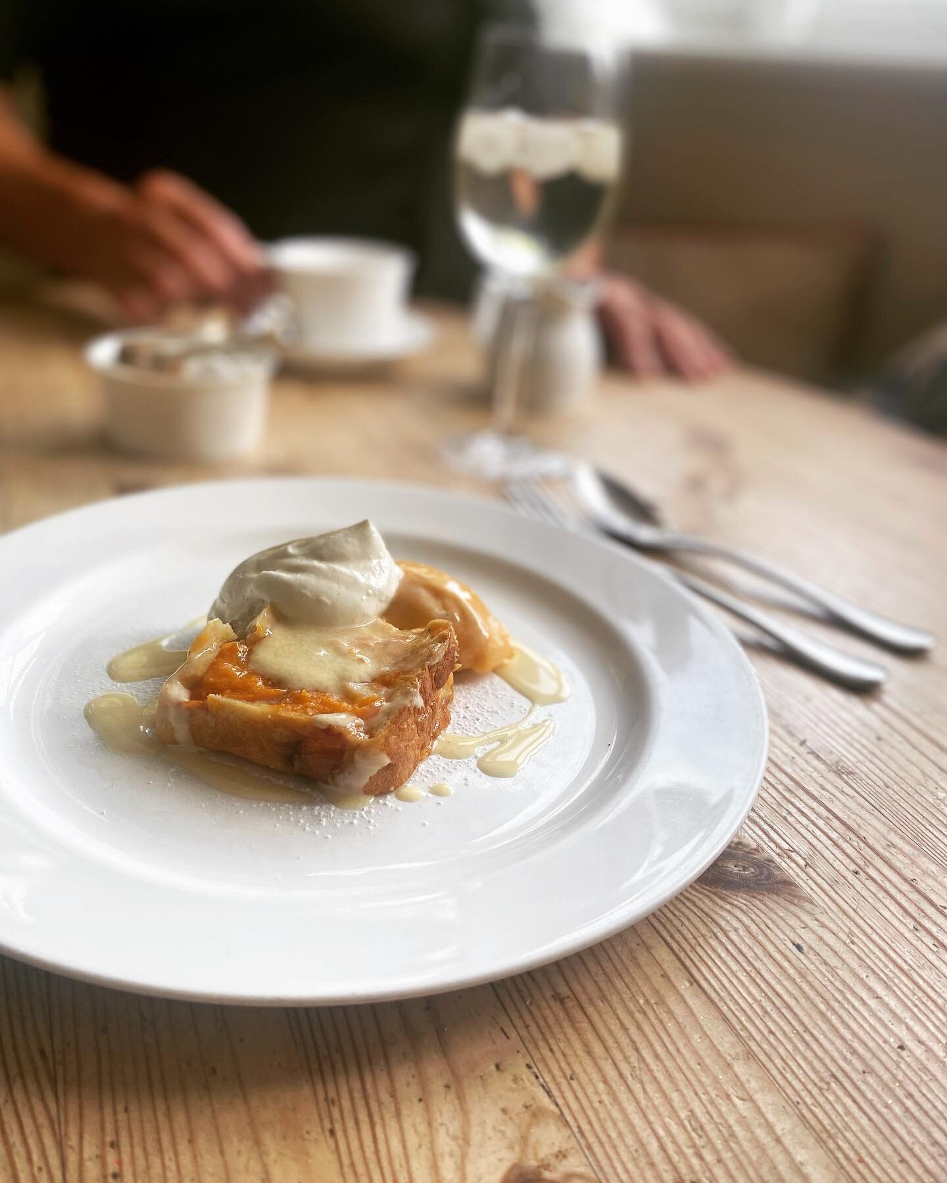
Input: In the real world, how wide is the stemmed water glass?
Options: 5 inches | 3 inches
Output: 3 inches
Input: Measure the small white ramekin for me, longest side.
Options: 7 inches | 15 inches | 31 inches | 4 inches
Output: 4 inches
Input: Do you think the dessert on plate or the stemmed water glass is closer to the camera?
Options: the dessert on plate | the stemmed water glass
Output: the dessert on plate
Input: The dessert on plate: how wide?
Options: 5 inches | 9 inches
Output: 5 inches
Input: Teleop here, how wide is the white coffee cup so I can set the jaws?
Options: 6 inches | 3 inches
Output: 3 inches
